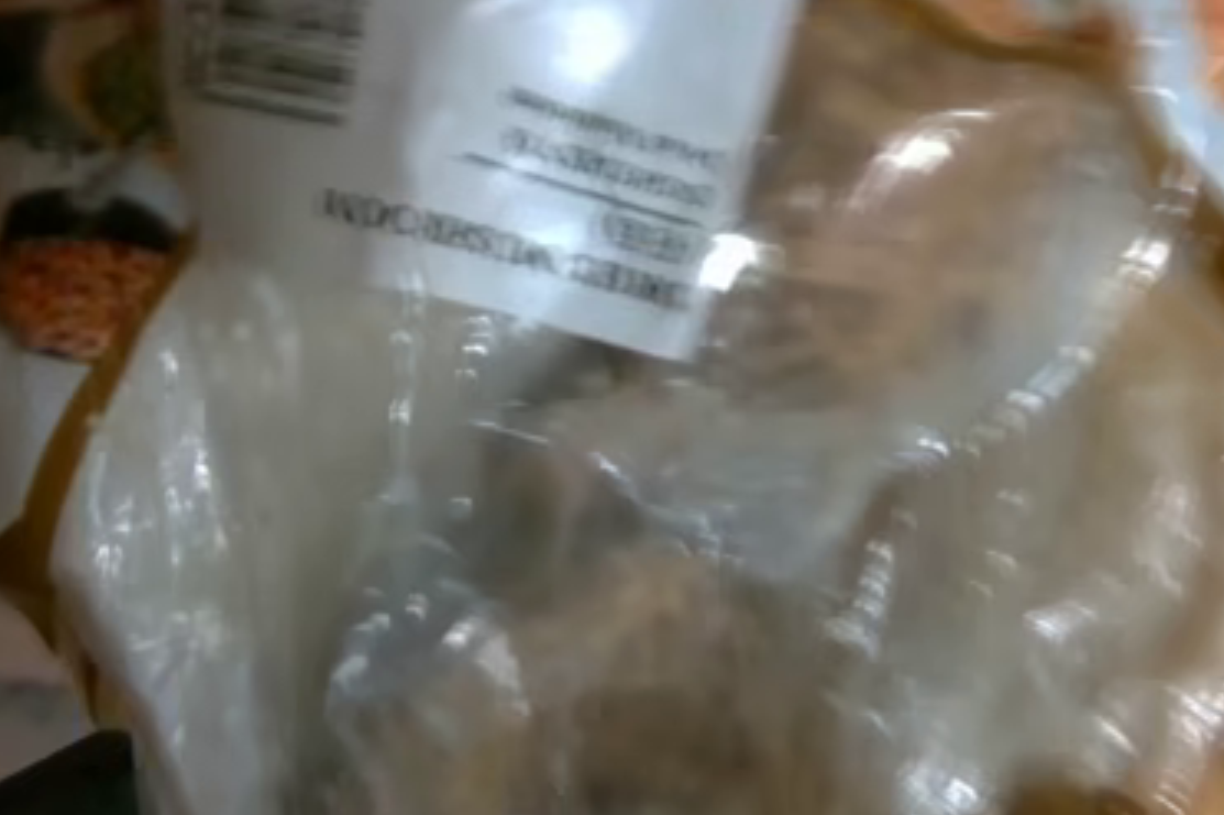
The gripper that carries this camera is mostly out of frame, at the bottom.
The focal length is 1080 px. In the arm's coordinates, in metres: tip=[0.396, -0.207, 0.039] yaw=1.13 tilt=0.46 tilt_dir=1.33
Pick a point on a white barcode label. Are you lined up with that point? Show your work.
White barcode label: pixel (291, 14)
Where the gripper would land: (556, 581)
Offset right in the image ≈ -0.023 m
Offset up in the image ≈ 0.064 m
Image right, in the arm's axes = (cos(yaw), sin(yaw)) = (cos(1.13), sin(1.13)) = (0.427, 0.904)
Image up, in the arm's axes = (-sin(yaw), cos(yaw)) = (-0.904, 0.427)
Move = offset right · image right + offset up · image up = -0.023 · (0.427, 0.904) + 0.064 · (-0.904, 0.427) = (-0.068, 0.007) m
New position = tip + move = (0.396, -0.207) + (-0.068, 0.007) = (0.328, -0.200) m
Distance to move = √((-0.068)² + 0.007²) = 0.068 m
Lined up (within 0.02 m)? 0.068 ≥ 0.02, so no
